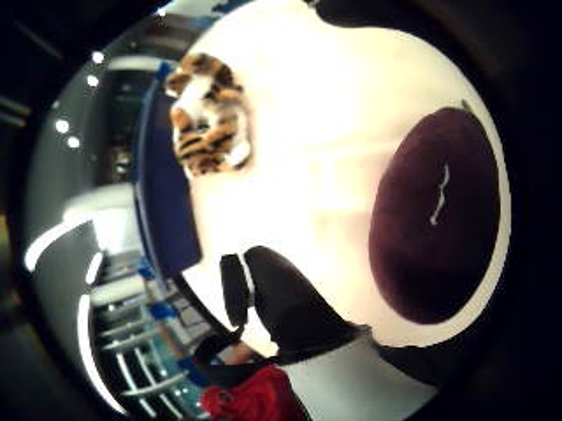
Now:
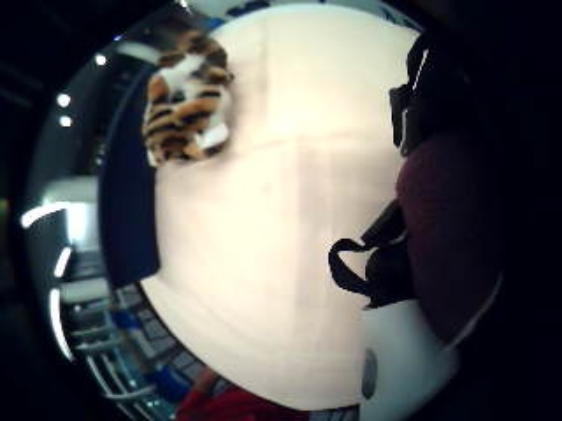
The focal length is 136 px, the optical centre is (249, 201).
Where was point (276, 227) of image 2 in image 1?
[296, 220]
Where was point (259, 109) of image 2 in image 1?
[272, 120]
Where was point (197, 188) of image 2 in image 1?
[230, 191]
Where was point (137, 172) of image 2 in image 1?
[174, 182]
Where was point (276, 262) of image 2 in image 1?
[298, 246]
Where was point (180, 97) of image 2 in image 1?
[203, 124]
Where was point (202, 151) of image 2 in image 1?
[232, 167]
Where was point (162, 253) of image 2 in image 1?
[203, 245]
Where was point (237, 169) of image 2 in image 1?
[261, 175]
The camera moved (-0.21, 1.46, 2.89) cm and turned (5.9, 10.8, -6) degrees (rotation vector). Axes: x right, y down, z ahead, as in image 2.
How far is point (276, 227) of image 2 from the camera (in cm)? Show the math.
Match in image 1: (296, 220)
Lens distortion: small
Without the rotation = (296, 220) rotated by (-5.9, -10.8, 6) degrees = (267, 237)
Parallax in y = 237 - 227 = 10 px
Pixels from centre = 237 - 201 = 36 px
Depth = (focal length * move down - pixels from centre * move ahead) / parallax = (136 * 1.46 - 36 * 2.89) / 10 = (198.56 - 104.04) / 10 = 94.52 / 10 = 9.5 cm
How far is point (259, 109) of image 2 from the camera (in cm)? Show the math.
Match in image 1: (272, 120)
Lens distortion: too large to triangulate
Depth by eye: about 10.6 cm
